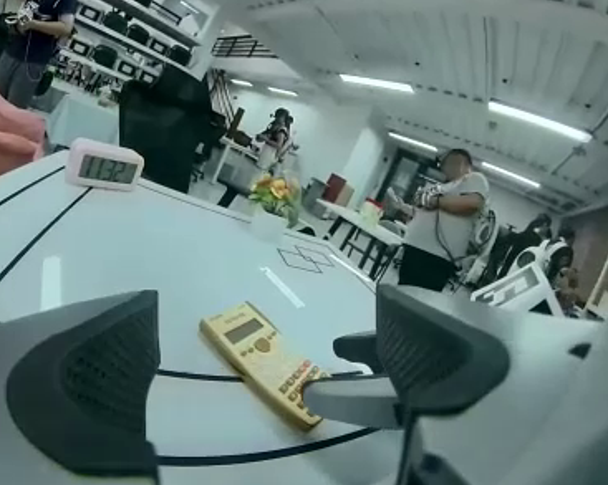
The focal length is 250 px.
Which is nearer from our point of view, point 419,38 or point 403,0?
point 403,0

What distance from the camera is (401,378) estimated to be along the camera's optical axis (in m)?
0.085

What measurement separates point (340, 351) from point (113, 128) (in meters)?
2.588

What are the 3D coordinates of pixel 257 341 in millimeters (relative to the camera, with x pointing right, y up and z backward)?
(-47, -108, -268)

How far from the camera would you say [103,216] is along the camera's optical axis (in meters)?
0.315

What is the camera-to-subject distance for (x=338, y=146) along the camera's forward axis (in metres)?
4.754

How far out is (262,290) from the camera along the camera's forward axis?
40.0 cm

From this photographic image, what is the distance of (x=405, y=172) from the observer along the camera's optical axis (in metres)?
4.997

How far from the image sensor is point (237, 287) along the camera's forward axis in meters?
0.371

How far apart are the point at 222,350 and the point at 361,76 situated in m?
3.985

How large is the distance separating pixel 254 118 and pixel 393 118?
9.872 ft

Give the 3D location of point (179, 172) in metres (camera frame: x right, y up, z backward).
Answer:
(-0.607, 0.321, -1.089)

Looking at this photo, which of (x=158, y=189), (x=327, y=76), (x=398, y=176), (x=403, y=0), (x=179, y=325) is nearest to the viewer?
(x=179, y=325)

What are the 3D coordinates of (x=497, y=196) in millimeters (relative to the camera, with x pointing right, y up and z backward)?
(4072, 743, -4593)

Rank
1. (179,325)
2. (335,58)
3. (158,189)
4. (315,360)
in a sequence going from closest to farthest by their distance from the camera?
(179,325) < (315,360) < (158,189) < (335,58)

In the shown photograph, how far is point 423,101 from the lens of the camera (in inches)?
145.59

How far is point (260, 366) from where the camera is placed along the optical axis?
0.242 metres

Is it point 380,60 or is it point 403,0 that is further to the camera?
point 380,60

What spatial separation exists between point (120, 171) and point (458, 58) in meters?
3.530

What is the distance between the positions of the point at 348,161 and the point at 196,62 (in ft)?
10.932

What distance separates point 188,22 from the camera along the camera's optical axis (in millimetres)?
2735

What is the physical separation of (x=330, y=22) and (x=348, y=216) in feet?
8.811
